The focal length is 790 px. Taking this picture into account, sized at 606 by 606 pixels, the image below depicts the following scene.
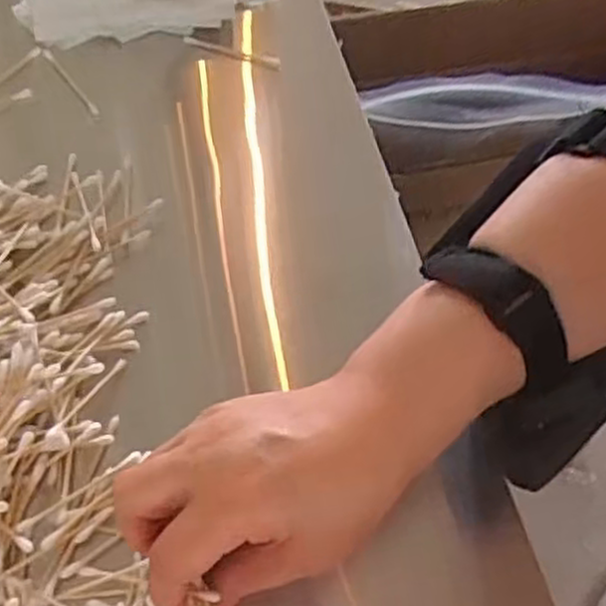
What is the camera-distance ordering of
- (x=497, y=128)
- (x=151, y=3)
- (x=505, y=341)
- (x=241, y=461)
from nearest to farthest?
1. (x=241, y=461)
2. (x=505, y=341)
3. (x=151, y=3)
4. (x=497, y=128)

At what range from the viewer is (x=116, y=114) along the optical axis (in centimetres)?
56.0

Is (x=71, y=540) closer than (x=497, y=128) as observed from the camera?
Yes

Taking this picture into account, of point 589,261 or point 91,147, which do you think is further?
point 91,147

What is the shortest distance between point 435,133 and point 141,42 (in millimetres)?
237

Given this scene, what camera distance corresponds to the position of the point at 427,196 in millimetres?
698

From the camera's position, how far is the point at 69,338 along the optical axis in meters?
0.41

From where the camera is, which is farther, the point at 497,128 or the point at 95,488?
the point at 497,128

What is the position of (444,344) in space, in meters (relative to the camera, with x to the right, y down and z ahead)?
(0.058, 0.018, 0.340)

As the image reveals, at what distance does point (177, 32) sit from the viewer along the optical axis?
559 millimetres

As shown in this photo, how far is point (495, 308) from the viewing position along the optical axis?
350mm

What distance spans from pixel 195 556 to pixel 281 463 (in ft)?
0.17

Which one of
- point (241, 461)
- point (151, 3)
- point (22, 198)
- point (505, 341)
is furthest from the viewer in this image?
point (151, 3)

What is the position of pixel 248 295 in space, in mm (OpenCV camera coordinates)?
(-52, -6, 713)

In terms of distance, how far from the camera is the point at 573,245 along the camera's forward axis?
14.20 inches

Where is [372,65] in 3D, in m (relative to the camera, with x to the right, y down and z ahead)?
(0.056, -0.205, 0.714)

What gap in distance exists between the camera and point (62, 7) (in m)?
0.54

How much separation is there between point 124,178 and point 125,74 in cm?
10.6

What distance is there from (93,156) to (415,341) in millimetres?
343

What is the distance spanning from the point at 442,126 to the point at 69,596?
0.46 m

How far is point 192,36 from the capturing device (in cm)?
55.9

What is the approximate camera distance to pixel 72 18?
21.31 inches

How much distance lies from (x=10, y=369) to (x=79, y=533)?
0.289 feet
